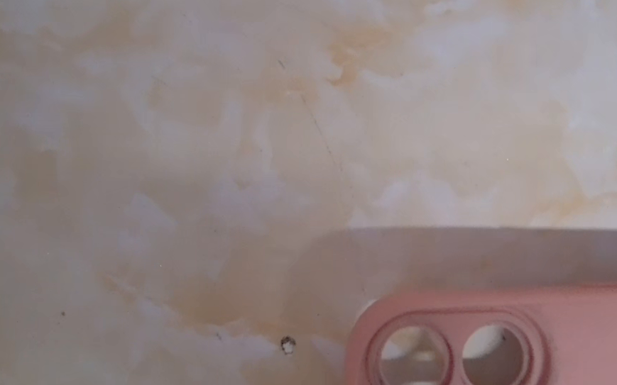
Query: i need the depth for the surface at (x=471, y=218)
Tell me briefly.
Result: The surface at (x=471, y=218) is at a depth of 10.6 centimetres.
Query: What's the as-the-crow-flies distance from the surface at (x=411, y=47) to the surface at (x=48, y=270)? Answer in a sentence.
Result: The actual distance between the surface at (x=411, y=47) and the surface at (x=48, y=270) is close to 9.3 centimetres.
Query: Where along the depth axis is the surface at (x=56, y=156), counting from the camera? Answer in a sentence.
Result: The surface at (x=56, y=156) has a depth from the camera of 10.9 centimetres.
